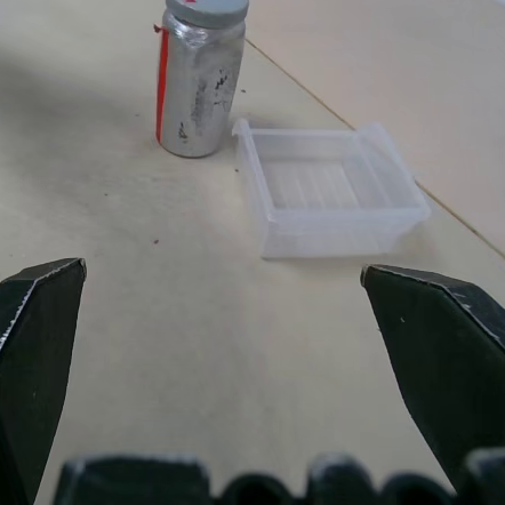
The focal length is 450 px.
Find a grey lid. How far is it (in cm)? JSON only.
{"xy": [214, 2], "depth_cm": 26.1}
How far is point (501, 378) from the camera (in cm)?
6.2
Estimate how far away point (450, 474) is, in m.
0.072
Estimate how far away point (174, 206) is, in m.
0.298
